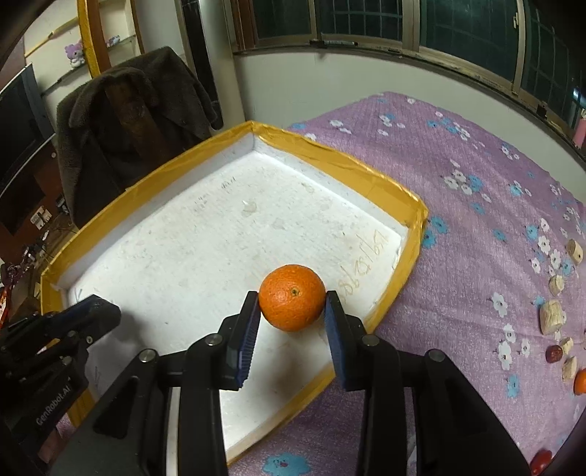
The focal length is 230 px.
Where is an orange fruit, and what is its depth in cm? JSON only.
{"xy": [292, 294], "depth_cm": 10.2}
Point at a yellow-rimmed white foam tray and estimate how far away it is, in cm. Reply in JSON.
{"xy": [259, 199], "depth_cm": 22.0}
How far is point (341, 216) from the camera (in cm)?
20.3
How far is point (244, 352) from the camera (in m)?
0.076
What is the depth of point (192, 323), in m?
0.148
